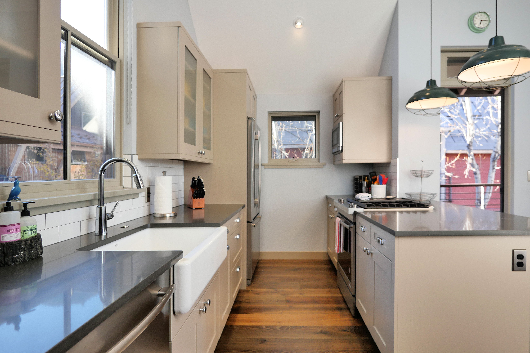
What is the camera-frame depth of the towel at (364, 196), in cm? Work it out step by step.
Edge pixels: (355, 196), (371, 196)
Real size parallel to the image plane ≈ 20.4 cm
Apparent size = 371 − 355 = 16 px
Focal length ≈ 260 px
Distance from the camera = focal length × real size / apparent size = 260 × 20.4 / 16 = 331.5 cm
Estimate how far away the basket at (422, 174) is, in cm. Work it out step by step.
Edge pixels: (410, 171), (433, 171)
Real size parallel to the image plane ≈ 26.3 cm
Apparent size = 433 − 410 = 23 px
Distance from the camera = focal length × real size / apparent size = 260 × 26.3 / 23 = 297.3 cm
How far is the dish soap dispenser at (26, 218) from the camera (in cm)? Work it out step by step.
Edge pixels: (28, 201), (28, 237)
Real size parallel to the image plane ≈ 14.2 cm
Apparent size = 237 − 201 = 36 px
Distance from the camera = focal length × real size / apparent size = 260 × 14.2 / 36 = 102.6 cm
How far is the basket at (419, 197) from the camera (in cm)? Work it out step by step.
Edge pixels: (405, 194), (436, 195)
Real size parallel to the image plane ≈ 35.2 cm
Apparent size = √((436 − 405)² + (195 − 194)²) = 31 px
Distance from the camera = focal length × real size / apparent size = 260 × 35.2 / 31 = 295.2 cm
